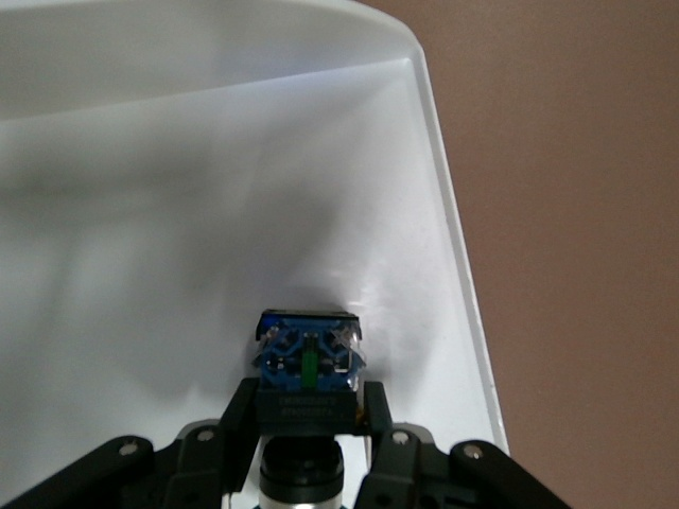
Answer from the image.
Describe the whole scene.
A black gripper reaches in from the bottom of the view, with a small black and blue part that has a green strip between its fingers. Behind it is a white tray with a raised rim and soft shadows across its surface. A plain brown surface fills the right side.
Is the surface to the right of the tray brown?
Yes, it's brown.
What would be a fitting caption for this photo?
A black gripper holds a small blue and black device over a white tray.
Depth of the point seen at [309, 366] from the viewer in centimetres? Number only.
13.9
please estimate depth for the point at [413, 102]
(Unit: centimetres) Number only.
18.5
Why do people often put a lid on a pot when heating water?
The lid traps heat and steam, so the water boils sooner.
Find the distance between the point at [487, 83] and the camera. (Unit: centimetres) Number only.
23.6
